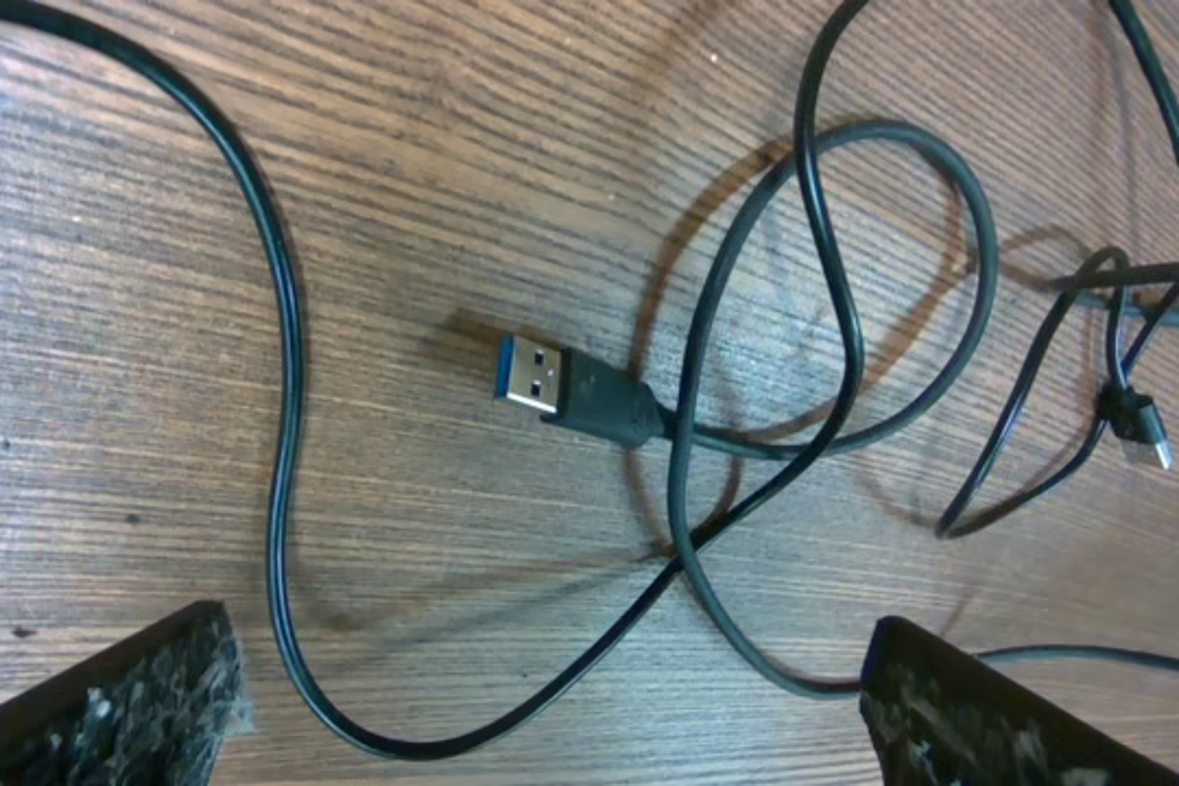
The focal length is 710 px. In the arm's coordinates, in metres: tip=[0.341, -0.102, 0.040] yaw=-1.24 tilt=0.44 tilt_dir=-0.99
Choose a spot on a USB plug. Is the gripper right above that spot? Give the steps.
USB plug: at (590, 400)
Spot straight below the gripper: (441, 477)
Offset right in the picture ≈ 0.029 m
Offset up in the picture ≈ 0.016 m
Picture right, in the arm's axes = (cos(yaw), sin(yaw)) = (cos(-1.24), sin(-1.24)) = (0.325, -0.946)
Picture up, in the arm's axes = (-sin(yaw), cos(yaw)) = (0.946, 0.325)
Move = offset right × picture right + offset up × picture up = 0.029 × (0.325, -0.946) + 0.016 × (0.946, 0.325) = (0.025, -0.022) m
Target = tip + move = (0.341, -0.102) + (0.025, -0.022) = (0.366, -0.124) m
Length of the move = √(0.025² + (-0.022)²) = 0.033 m
Lined up (within 0.02 m)? 0.033 ≥ 0.02, so no
